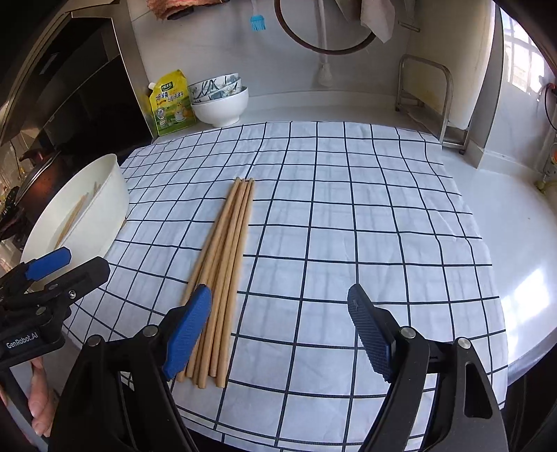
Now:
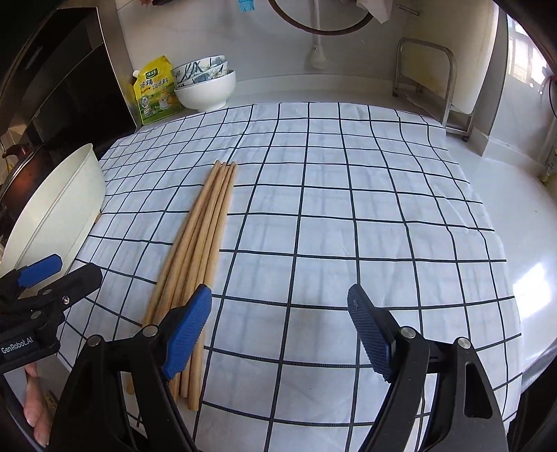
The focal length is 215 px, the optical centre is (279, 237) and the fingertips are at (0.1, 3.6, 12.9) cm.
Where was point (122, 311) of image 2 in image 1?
[154, 306]
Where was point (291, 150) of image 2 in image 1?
[302, 168]
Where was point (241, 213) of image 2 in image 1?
[260, 224]
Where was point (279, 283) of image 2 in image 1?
[294, 282]
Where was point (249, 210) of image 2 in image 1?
[267, 222]
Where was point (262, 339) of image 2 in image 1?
[280, 327]
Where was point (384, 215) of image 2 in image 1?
[380, 226]
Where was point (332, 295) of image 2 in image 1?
[335, 292]
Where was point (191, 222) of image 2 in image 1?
[217, 230]
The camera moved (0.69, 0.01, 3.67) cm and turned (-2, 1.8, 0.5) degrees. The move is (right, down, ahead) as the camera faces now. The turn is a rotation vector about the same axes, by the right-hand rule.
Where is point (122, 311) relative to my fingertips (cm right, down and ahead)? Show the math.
Same point in image 1: (154, 306)
Lens distortion: too large to triangulate
Depth by eye ≈ 14.0 cm
Right of the camera ≈ -13.6 cm
Down from the camera ≈ 6.4 cm
From the fingertips = (right, down, depth) − fingertips = (-13.6, 6.4, 14.0) − (0.1, 3.6, 12.9) = (-13.7, 2.8, 1.1) cm
Between the fingers? no
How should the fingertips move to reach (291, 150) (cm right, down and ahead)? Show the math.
Same point in image 1: (302, 168)
Lens distortion: too large to triangulate
Depth by eye ≈ 24.4 cm
Right of the camera ≈ 1.5 cm
Down from the camera ≈ -10.5 cm
From the fingertips = (right, down, depth) − fingertips = (1.5, -10.5, 24.4) − (0.1, 3.6, 12.9) = (1.4, -14.1, 11.5) cm
Between the fingers? no
